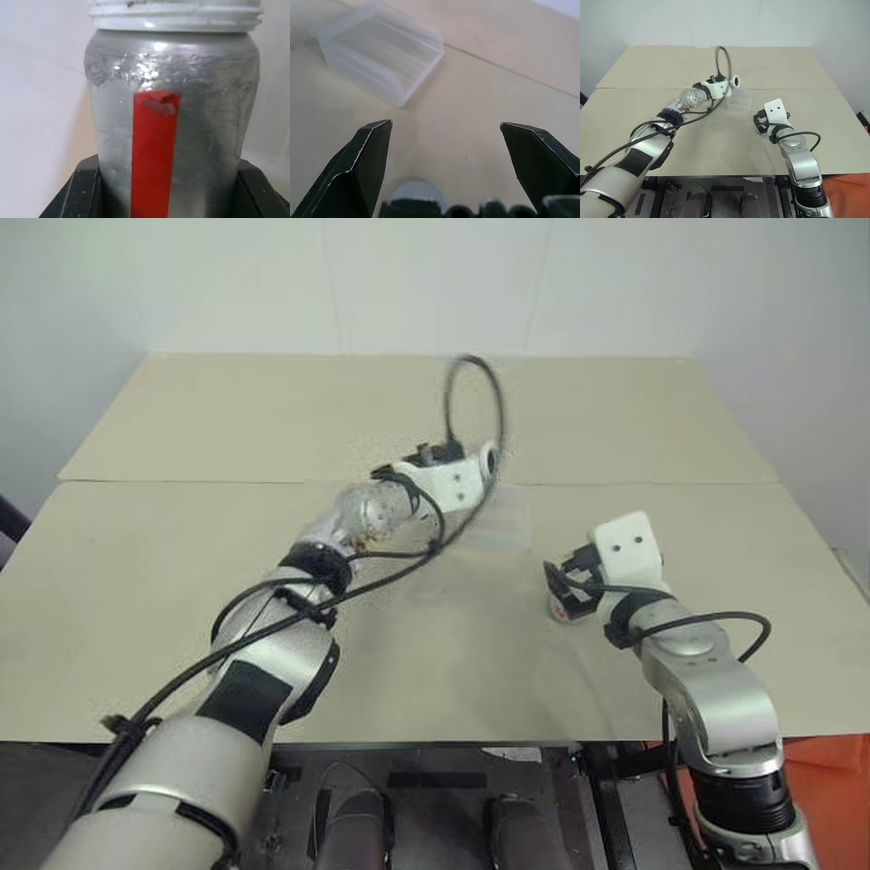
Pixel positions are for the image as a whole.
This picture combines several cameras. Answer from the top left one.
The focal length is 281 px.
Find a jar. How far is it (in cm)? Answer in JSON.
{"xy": [170, 167], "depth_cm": 6.3}
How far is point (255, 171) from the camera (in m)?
0.079
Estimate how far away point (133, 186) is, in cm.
6.8
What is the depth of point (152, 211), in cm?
6.9
